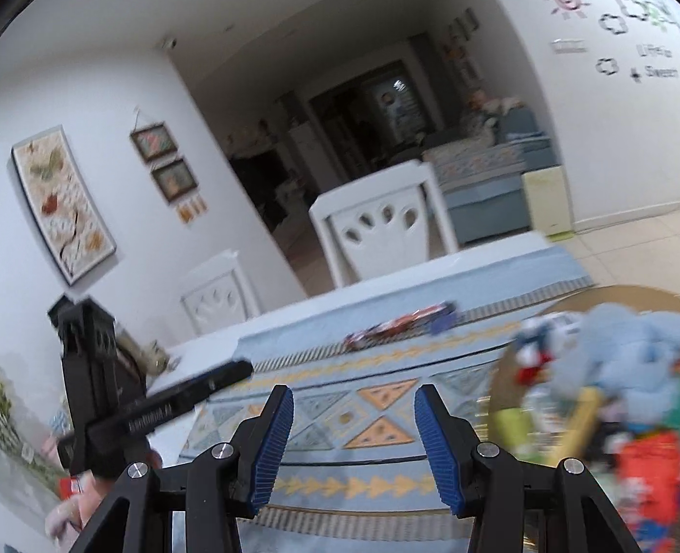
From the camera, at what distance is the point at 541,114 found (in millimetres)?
1464

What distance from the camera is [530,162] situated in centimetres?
160.4

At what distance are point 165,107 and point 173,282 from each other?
1.02m

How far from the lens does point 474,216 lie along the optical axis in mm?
1923

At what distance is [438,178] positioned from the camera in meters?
1.90

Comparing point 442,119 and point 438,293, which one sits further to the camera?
point 442,119

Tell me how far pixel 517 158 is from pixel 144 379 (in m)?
2.27

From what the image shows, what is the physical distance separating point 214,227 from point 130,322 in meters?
0.70

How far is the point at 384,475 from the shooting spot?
25.4cm

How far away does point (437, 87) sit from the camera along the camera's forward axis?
4.24 m

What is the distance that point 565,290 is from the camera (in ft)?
1.10

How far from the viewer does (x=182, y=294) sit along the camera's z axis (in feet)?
3.25

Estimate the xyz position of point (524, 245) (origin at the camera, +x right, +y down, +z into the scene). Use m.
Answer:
(0.334, -0.067, 0.475)

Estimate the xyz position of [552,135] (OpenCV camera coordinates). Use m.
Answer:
(1.346, -0.978, 1.441)

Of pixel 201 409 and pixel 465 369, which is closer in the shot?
pixel 465 369

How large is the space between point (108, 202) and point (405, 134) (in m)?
5.04

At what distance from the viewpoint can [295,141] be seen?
4986 mm

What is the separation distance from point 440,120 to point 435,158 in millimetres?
3241

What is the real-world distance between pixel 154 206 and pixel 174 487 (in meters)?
1.42

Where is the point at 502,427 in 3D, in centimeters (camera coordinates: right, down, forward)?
(12.9, 11.6, 19.1)

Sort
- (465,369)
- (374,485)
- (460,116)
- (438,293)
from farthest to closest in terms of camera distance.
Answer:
(460,116) > (438,293) > (465,369) > (374,485)

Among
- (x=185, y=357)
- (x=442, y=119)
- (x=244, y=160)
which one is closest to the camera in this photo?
(x=185, y=357)

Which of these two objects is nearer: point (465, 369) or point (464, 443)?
point (464, 443)
